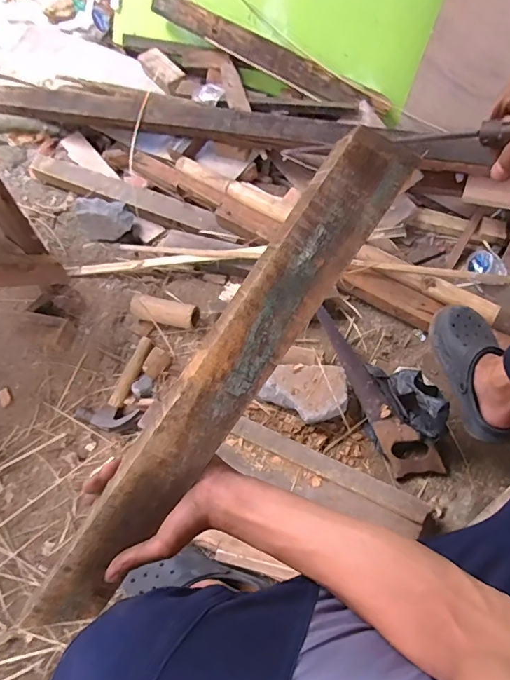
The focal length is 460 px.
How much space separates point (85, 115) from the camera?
1.342 metres

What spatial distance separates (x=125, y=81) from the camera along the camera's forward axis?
60.88 inches

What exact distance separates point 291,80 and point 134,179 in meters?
0.475

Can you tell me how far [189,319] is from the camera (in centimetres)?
106.0

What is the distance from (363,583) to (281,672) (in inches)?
3.78

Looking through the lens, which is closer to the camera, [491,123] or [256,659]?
[256,659]

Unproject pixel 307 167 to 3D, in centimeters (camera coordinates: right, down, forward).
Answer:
(15.4, -42.8, 125.3)

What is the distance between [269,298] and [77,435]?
71.7 centimetres

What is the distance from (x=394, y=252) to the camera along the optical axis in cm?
106.3

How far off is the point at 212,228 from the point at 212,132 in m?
0.228

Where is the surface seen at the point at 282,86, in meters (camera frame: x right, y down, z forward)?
(0.095, -0.642, 1.317)

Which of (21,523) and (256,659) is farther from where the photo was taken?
(21,523)

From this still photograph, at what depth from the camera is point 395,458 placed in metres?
0.831

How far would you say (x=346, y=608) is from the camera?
0.362 meters

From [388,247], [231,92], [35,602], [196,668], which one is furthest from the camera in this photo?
[231,92]

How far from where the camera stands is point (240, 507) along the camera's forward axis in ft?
1.380

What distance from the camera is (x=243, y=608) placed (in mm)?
332

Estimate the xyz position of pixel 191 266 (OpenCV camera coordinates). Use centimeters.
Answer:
(-13.1, -16.0, 117.5)

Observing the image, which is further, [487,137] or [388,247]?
[388,247]

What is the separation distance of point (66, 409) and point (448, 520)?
78.7 cm

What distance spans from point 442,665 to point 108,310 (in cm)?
98.8

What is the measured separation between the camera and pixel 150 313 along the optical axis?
106.7cm

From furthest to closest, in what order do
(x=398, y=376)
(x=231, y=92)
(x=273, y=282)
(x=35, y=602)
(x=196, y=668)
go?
(x=231, y=92) → (x=398, y=376) → (x=35, y=602) → (x=273, y=282) → (x=196, y=668)
